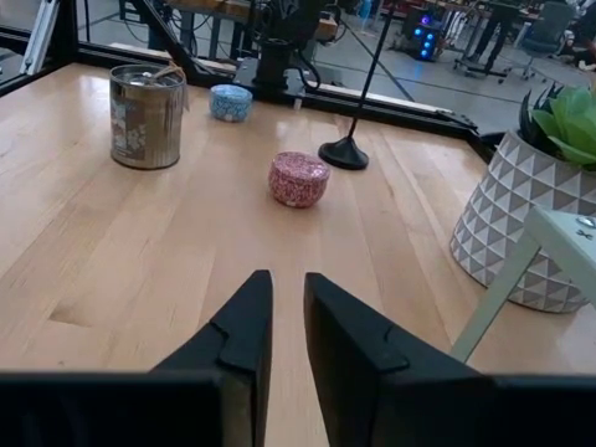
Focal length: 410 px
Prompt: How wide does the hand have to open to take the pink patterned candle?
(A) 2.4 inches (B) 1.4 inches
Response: A

